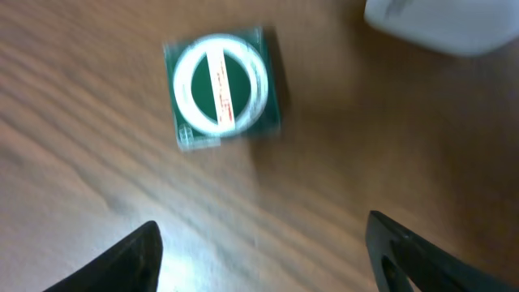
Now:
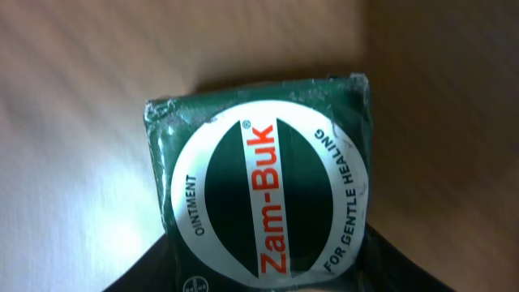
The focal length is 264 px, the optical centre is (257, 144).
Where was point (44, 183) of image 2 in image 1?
[133, 228]
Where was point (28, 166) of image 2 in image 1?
[123, 220]
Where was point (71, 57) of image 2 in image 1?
[137, 155]
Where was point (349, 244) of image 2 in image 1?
on the gripper
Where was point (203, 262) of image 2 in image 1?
moved
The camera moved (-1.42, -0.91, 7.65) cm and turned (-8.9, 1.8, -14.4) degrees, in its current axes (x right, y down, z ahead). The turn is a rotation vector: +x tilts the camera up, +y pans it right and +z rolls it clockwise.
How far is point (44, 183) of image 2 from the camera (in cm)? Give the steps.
In image 1: (133, 228)
Lens distortion: small
With the camera's turn undone = (133, 228) rotated by (8.9, -1.8, 14.4) degrees = (115, 152)
Shift in x = 115 − 44 = 71 px
Pixels from centre = 115 − 257 = -142 px
Depth = (focal length × move right − pixels from centre × move ahead) ÷ shift = (264 × (-1.42) − (-142) × 7.65) ÷ 71 = (-374.88 − (-1086.3)) ÷ 71 = 711.42 ÷ 71 = 10.0 cm
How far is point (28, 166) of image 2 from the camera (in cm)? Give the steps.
In image 1: (123, 220)
Lens distortion: small
With the camera's turn undone = (123, 220) rotated by (8.9, -1.8, 14.4) degrees = (106, 142)
Shift in x = 106 − 28 = 78 px
Pixels from centre = 106 − 257 = -151 px
Depth = (focal length × move right − pixels from centre × move ahead) ÷ shift = (264 × (-1.42) − (-151) × 7.65) ÷ 78 = (-374.88 − (-1155.15)) ÷ 78 = 780.27 ÷ 78 = 10.0 cm
